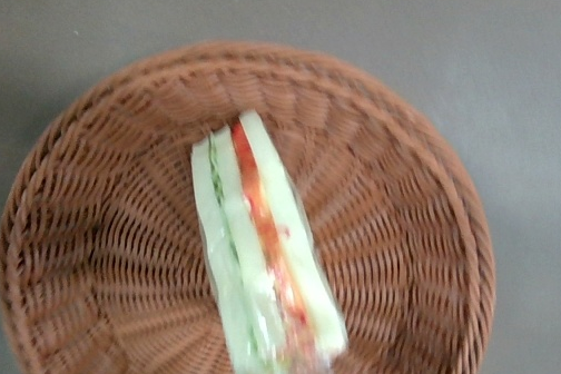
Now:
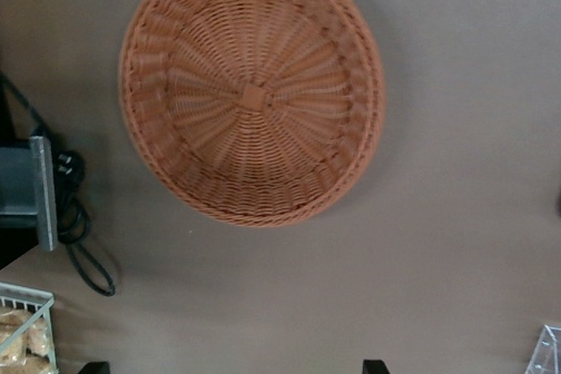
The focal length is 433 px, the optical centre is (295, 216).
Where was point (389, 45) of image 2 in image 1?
hidden
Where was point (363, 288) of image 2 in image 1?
out of view
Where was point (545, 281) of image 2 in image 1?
out of view
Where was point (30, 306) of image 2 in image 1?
out of view
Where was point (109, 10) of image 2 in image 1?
[31, 74]
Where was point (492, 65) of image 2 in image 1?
out of view
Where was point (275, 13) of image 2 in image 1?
[325, 163]
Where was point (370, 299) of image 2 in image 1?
out of view
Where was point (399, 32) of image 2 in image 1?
[499, 236]
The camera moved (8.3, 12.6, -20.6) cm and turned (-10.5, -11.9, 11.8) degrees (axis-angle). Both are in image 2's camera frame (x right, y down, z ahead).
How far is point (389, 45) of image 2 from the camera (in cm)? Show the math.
In image 1: hidden, so can't triangulate
Estimated depth ≈ 47.1 cm
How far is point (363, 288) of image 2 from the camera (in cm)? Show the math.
In image 1: out of view, so can't triangulate
Estimated depth ≈ 60.2 cm
